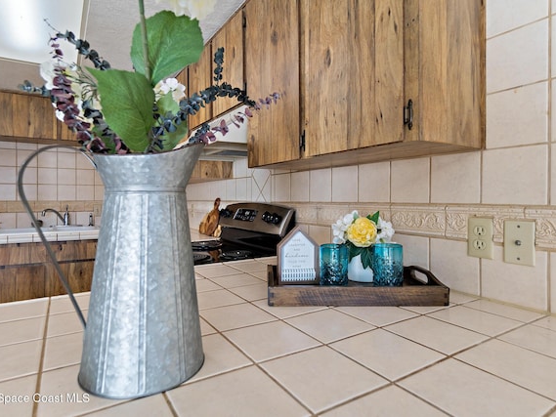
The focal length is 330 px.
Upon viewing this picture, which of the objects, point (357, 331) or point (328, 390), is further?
point (357, 331)

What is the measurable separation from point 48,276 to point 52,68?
2728 millimetres

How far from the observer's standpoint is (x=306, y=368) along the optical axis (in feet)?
1.76

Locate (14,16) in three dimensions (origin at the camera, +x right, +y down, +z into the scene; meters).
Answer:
(-1.31, -0.95, 1.62)

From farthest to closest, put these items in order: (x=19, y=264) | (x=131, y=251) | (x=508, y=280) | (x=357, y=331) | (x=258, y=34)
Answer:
(x=19, y=264) > (x=258, y=34) > (x=508, y=280) > (x=357, y=331) > (x=131, y=251)

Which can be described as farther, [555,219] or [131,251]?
[555,219]

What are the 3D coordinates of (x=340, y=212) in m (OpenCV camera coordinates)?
(0.26, 0.02, 1.39)

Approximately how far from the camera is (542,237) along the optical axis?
0.81 metres

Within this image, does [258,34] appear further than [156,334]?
Yes

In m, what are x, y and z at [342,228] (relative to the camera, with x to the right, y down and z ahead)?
(0.18, 0.05, 0.94)

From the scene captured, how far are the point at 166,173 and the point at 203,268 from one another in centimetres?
88

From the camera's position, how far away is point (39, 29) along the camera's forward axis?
5.76 ft

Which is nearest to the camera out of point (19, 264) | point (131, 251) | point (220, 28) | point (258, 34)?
point (131, 251)

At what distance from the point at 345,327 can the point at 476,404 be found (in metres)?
0.28

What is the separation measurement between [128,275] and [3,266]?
272 centimetres

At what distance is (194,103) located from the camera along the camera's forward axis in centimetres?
45

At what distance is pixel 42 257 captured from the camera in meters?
2.57

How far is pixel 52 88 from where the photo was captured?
16.1 inches

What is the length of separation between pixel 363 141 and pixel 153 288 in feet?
2.17

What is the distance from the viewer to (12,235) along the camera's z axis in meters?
2.43

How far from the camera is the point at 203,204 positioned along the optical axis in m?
2.89

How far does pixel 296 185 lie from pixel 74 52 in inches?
61.6

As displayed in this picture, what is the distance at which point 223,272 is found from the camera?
1.21m
